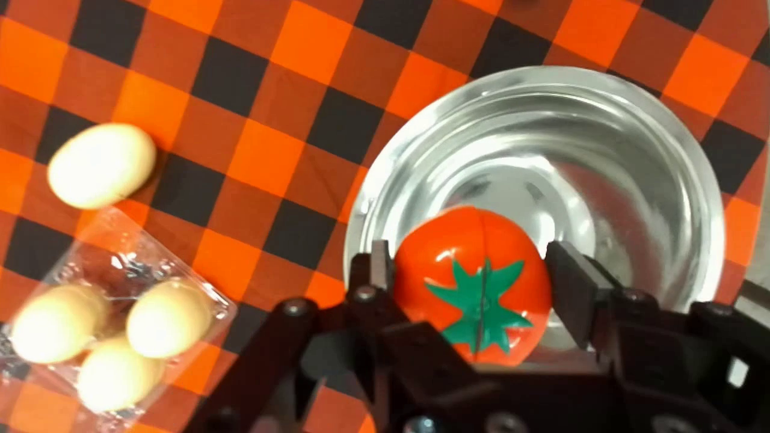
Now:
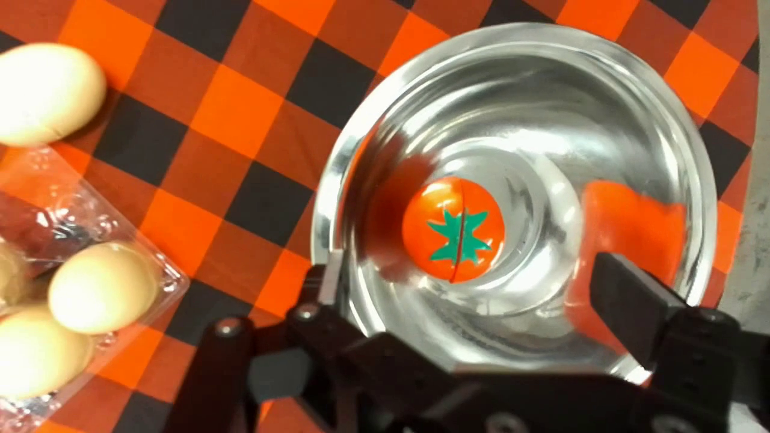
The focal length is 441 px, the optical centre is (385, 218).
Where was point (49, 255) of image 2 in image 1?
[124, 293]
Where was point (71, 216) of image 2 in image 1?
[138, 257]
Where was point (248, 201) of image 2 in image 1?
[282, 234]
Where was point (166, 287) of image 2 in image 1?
[218, 315]
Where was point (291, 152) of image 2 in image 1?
[314, 188]
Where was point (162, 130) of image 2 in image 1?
[204, 180]
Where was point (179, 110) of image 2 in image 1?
[216, 161]
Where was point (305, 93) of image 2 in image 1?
[322, 135]
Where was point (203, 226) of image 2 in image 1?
[245, 257]
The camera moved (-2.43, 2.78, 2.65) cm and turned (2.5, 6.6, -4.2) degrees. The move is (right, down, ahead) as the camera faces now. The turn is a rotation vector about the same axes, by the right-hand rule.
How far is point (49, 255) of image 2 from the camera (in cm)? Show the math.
Match in image 1: (124, 293)
Lens distortion: small
Without the rotation = (124, 293) rotated by (-2.5, -6.6, 4.2) degrees = (41, 297)
Shift in y = 297 - 255 = 42 px
Pixels from centre = 297 - 218 = 79 px
Depth = (focal length * move down - pixels from centre * move ahead) / shift = (441 * 2.78 - 79 * 2.65) / 42 = (1225.98 - 209.35) / 42 = 1016.63 / 42 = 24.2 cm
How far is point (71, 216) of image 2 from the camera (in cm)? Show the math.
Match in image 1: (138, 257)
Lens distortion: small
Without the rotation = (138, 257) rotated by (-2.5, -6.6, 4.2) degrees = (62, 259)
Shift in y = 259 - 216 = 43 px
Pixels from centre = 259 - 218 = 41 px
Depth = (focal length * move down - pixels from centre * move ahead) / shift = (441 * 2.78 - 41 * 2.65) / 43 = (1225.98 - 108.65) / 43 = 1117.33 / 43 = 26.0 cm
